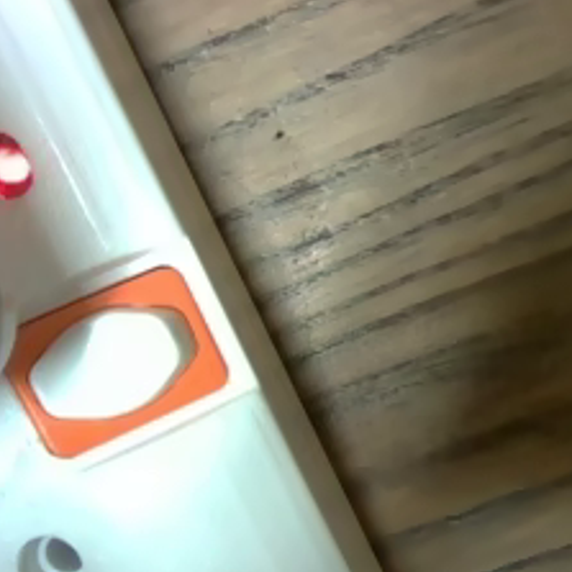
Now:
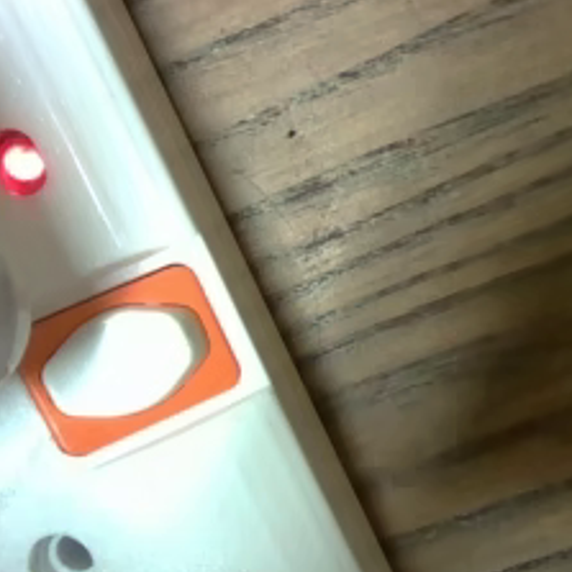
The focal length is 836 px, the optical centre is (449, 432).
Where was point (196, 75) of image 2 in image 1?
[182, 77]
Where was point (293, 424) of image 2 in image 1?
[282, 425]
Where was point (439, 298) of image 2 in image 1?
[428, 299]
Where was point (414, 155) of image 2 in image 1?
[402, 155]
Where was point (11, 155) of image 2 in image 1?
out of view
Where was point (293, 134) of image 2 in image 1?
[281, 136]
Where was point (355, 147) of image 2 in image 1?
[342, 148]
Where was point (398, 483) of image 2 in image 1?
[389, 483]
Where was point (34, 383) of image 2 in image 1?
[21, 385]
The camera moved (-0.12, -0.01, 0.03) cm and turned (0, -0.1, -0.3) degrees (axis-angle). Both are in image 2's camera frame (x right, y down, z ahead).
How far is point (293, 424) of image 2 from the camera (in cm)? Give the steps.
Match in image 1: (282, 425)
Lens distortion: small
Corrected for the turn = (282, 425) rotated by (0, 0.1, 0.3) degrees = (284, 424)
Parallax in x = 284 - 293 = -9 px, too small to triangulate
Depth ~ 10.1 cm
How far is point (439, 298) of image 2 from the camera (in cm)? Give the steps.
Match in image 1: (428, 299)
Lens distortion: small
Corrected for the turn = (428, 299) rotated by (0, 0.1, 0.3) degrees = (430, 299)
Parallax in x = 430 - 439 = -9 px, too small to triangulate
Depth ~ 11.5 cm
